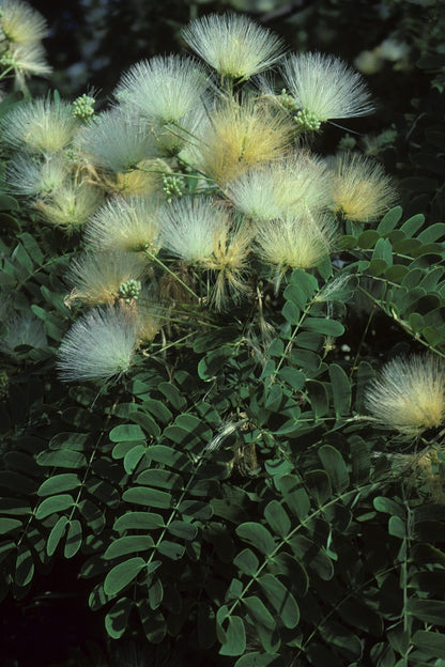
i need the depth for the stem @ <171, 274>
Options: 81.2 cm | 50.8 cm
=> 81.2 cm
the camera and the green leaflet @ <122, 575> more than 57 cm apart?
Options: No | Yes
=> Yes
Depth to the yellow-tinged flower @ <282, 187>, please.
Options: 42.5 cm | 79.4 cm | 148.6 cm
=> 79.4 cm
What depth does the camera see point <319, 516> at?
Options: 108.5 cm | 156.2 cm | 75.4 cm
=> 75.4 cm
